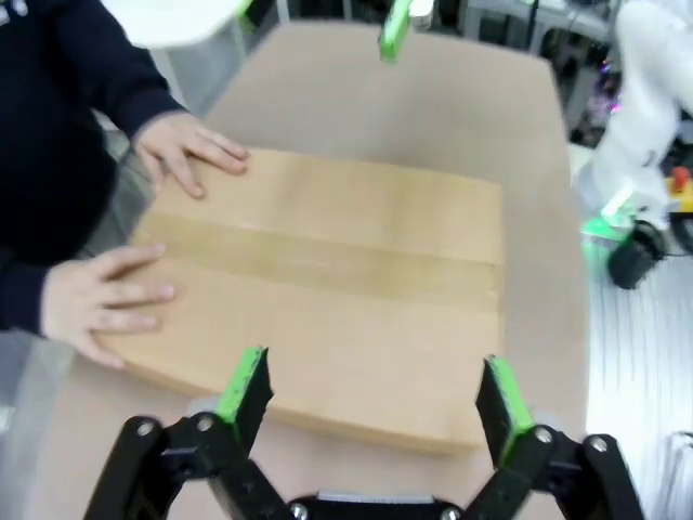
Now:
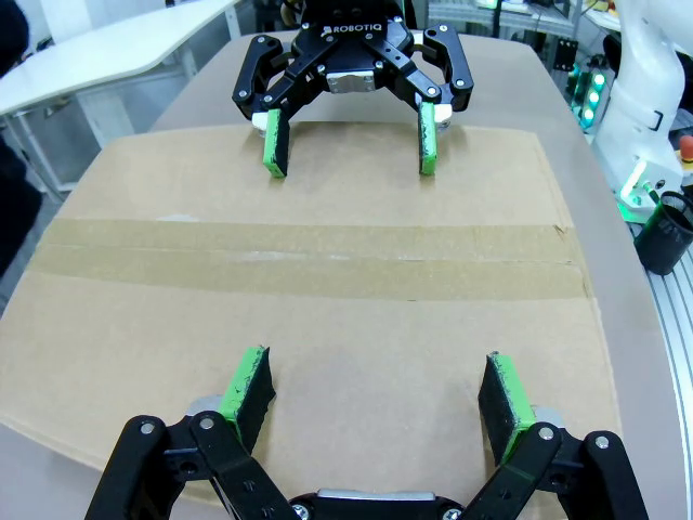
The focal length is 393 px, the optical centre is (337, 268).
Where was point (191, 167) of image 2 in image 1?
[251, 188]
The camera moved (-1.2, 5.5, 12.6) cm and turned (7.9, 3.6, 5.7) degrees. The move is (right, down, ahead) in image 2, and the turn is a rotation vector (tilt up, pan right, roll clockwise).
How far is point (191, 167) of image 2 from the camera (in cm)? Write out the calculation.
Match in image 1: (251, 188)
Lens distortion: too large to triangulate
Depth ≈ 26.2 cm
